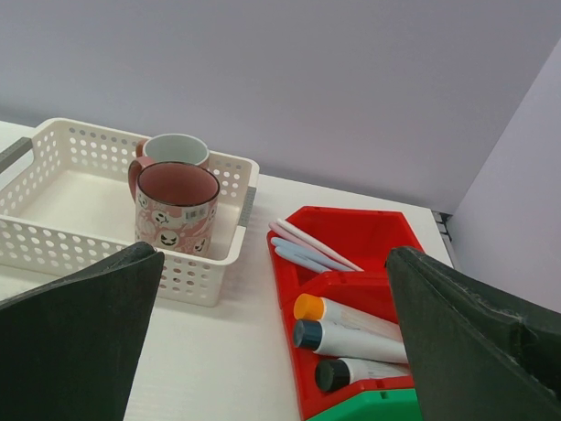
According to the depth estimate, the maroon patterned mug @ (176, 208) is 38.7 cm from the camera.
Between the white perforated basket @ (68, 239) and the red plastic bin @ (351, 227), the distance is 33.5 cm.
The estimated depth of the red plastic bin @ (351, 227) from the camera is 52.7 cm.
